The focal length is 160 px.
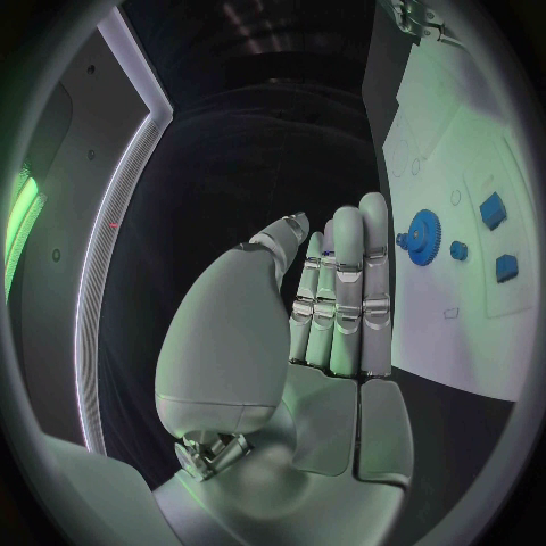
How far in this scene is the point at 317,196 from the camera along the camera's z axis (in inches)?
22.71

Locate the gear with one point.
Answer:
[422,231]

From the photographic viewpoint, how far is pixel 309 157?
616 millimetres

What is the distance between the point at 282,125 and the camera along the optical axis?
2.235 feet

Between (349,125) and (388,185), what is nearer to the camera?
(388,185)

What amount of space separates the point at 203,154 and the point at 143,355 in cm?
97.2

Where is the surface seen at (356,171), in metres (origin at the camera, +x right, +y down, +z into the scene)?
(0.359, -0.366, 0.568)

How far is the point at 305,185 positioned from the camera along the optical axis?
594mm

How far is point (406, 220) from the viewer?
202 millimetres

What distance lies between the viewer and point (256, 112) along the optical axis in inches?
29.11

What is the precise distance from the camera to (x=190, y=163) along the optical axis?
762mm

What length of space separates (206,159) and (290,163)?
1.588 ft

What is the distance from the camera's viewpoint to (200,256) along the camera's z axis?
633 millimetres

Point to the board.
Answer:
[455, 126]

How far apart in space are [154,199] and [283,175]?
0.842m

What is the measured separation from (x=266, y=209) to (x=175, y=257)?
0.474 m

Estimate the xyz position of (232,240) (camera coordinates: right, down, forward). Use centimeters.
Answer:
(-17.2, -11.3, 61.4)

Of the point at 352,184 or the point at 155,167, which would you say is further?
the point at 155,167
